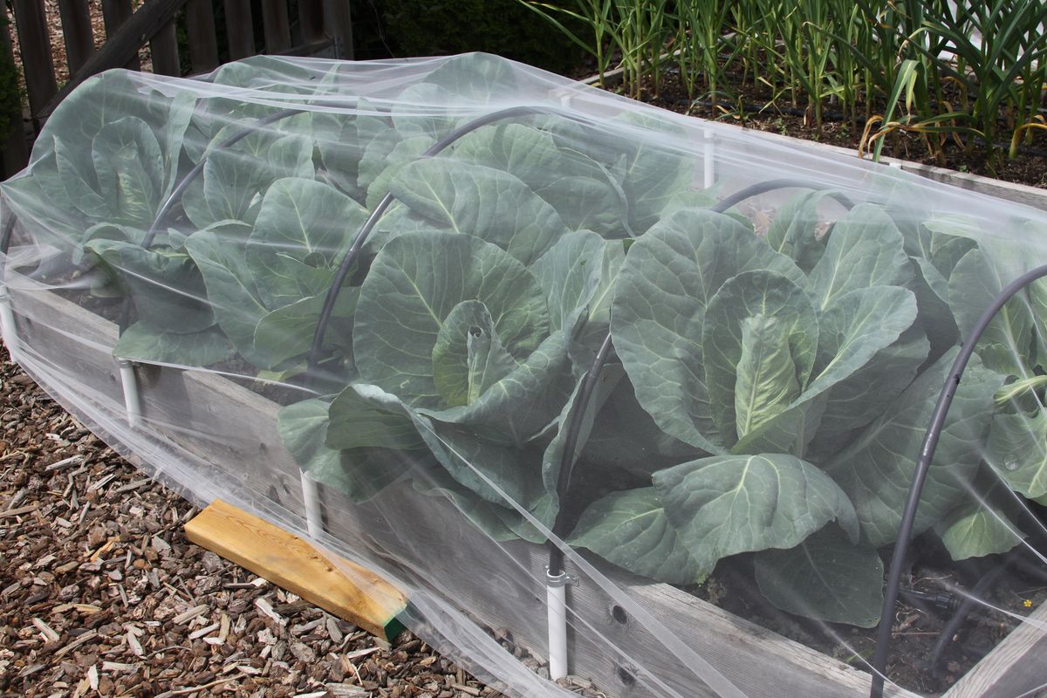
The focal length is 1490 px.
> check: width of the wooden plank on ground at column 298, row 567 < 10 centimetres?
yep
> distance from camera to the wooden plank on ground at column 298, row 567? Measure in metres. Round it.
2.39
